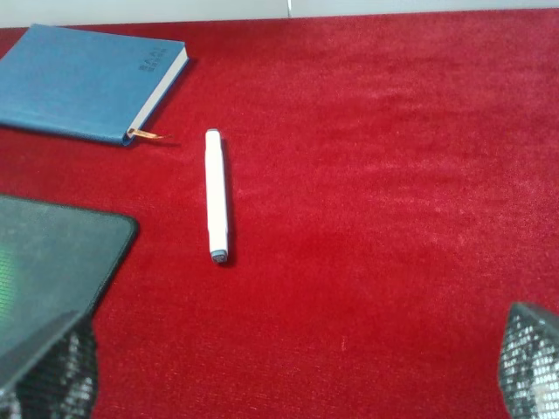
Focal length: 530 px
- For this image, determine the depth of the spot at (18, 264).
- 45.3 centimeters
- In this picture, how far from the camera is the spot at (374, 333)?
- 38.8 centimeters
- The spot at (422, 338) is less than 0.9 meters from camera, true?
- Yes
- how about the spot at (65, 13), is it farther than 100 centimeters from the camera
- No
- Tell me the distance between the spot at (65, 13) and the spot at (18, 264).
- 38.4 centimeters
